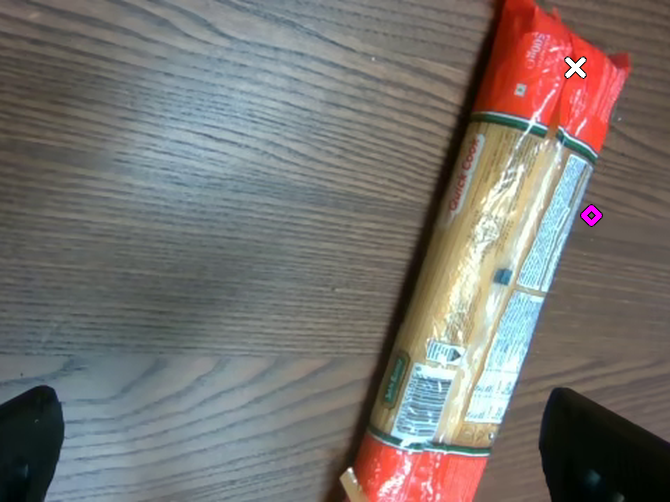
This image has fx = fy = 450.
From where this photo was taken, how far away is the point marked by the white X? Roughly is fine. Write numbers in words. Nine inches.
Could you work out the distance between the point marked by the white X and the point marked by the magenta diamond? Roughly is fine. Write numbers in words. Five inches.
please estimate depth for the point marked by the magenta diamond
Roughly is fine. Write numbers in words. Twelve inches.
